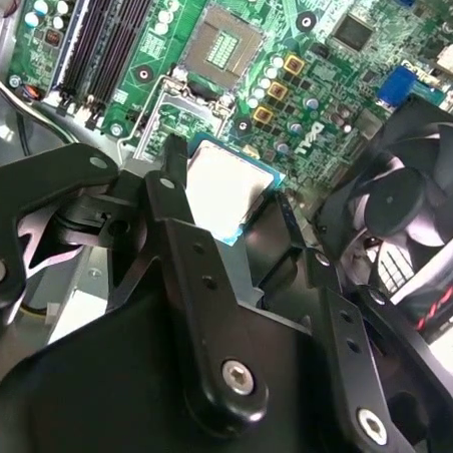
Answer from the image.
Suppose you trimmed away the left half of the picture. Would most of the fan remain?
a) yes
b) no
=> a
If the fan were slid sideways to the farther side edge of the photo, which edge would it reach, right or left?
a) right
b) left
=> b
